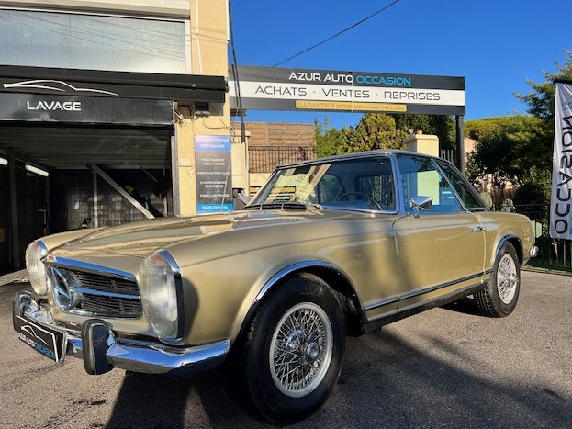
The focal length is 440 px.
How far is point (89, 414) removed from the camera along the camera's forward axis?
110 inches

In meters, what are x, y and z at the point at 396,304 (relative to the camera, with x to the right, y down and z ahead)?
(0.82, 0.67, 3.28)

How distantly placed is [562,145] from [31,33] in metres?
9.69

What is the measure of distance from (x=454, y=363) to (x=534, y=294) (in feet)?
10.8

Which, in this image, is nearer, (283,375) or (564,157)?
(283,375)

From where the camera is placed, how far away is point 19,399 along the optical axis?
3.08 m

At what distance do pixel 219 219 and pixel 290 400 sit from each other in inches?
55.7

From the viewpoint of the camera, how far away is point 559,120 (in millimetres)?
7368

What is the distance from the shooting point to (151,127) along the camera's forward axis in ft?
27.6

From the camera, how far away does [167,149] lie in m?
11.3

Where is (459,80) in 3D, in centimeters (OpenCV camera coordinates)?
(453, -350, 1151)

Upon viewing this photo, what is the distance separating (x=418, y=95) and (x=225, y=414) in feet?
33.4

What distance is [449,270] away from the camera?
151 inches

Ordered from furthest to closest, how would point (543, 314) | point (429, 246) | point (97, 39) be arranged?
point (97, 39) > point (543, 314) > point (429, 246)

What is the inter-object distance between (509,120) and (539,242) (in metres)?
11.9

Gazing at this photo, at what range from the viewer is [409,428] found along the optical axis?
2517mm

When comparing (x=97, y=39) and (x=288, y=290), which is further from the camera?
(x=97, y=39)

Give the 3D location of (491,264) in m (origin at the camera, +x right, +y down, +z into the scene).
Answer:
(2.09, 0.50, 4.47)

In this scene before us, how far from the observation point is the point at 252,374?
232 centimetres

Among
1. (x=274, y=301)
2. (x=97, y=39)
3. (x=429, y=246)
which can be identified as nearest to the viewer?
(x=274, y=301)

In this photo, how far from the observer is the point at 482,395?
2.92m

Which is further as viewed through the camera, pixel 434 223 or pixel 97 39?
pixel 97 39

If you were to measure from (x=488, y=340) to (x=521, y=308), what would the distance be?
153cm
